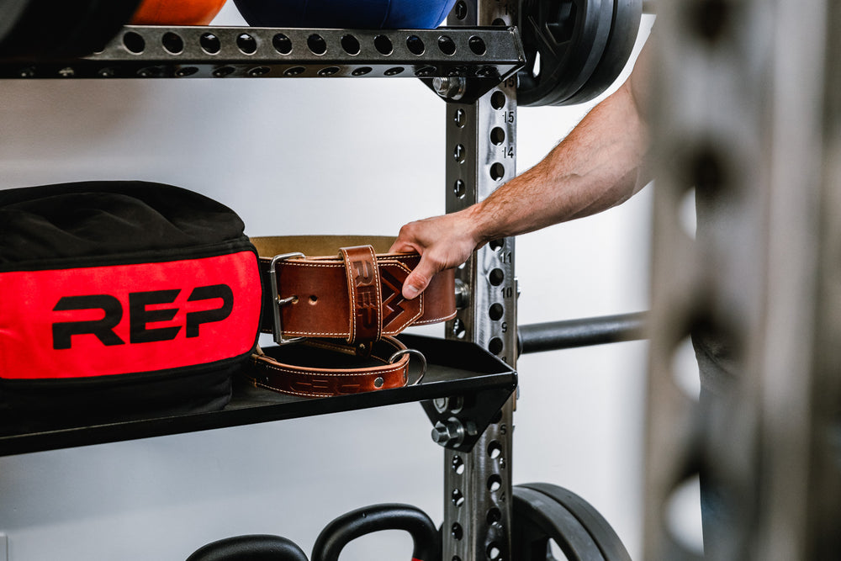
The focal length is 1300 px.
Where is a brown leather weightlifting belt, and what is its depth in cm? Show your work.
Position in the image: (340, 313)
Edges: (262, 330), (452, 288)
Apparent size = sqrt((452 - 262)**2 + (330 - 288)**2) = 195 px
Physical size ~ 26.1 cm
Distance from the camera = focal length * physical size / apparent size = 1300 * 26.1 / 195 = 174.0 cm
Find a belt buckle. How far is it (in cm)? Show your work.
Position in the image: (279, 299)
Edges: (280, 254), (281, 344)
Apparent size = sqrt((281 - 280)**2 + (344 - 254)**2) = 90 px
Physical size ~ 12.0 cm
Distance from the camera = focal length * physical size / apparent size = 1300 * 12.0 / 90 = 173.3 cm
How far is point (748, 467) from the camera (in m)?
0.74
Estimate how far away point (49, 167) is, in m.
2.02
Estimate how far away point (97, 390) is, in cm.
154.5
